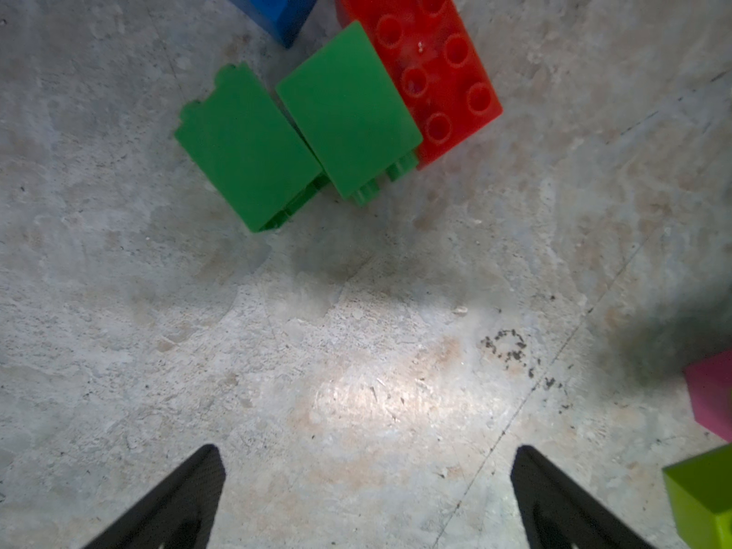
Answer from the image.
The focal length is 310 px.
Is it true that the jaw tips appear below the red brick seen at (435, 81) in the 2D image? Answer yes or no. Yes
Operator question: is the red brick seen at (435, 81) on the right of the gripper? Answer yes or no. Yes
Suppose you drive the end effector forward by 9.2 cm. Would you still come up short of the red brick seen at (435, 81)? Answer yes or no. No
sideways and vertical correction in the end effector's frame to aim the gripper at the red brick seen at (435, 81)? 2.4 cm to the right, 9.7 cm up
